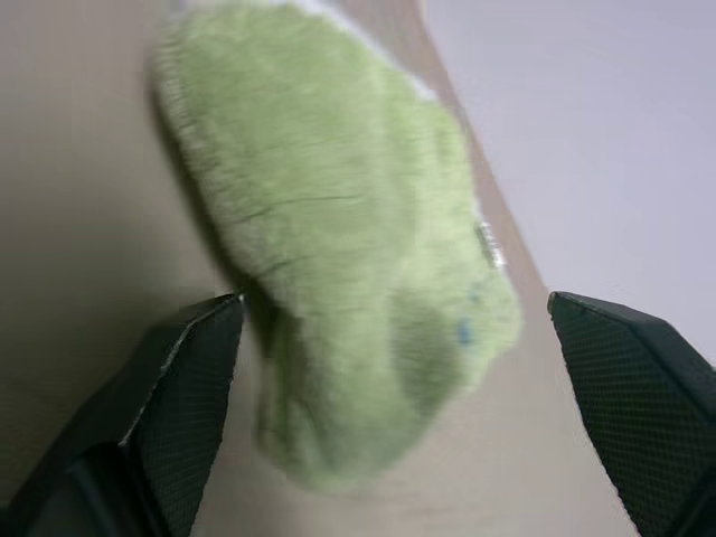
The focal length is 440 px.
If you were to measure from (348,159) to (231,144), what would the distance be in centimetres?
2.7

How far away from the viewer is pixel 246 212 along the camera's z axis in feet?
0.287

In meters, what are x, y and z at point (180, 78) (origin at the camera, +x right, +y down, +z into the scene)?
(-0.037, -0.040, 0.092)

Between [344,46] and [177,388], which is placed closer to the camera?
[177,388]

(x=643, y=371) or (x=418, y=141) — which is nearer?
(x=643, y=371)

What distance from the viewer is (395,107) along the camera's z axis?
0.138m

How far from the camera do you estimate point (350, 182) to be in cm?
10.0

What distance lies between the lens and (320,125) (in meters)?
0.099

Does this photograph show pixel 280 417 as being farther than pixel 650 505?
Yes

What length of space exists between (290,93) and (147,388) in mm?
68

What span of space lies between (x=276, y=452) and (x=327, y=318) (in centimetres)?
3.5

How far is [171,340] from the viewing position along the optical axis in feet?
0.230

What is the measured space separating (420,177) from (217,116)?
0.076 meters

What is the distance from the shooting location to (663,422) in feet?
0.214

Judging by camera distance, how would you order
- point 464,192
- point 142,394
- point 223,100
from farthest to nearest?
point 464,192, point 223,100, point 142,394

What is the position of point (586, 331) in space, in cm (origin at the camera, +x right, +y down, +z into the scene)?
(4.6, 1.3, 8.9)

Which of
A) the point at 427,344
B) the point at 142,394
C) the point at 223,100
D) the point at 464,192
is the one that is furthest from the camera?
the point at 464,192

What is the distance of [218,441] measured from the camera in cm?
8.4

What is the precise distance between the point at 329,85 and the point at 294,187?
3.2 cm

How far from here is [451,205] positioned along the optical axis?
0.175m

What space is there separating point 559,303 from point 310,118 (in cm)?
7.1

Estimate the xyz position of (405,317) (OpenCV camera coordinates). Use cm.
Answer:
(1.3, 1.3, 12.2)

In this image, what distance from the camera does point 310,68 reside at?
0.340ft
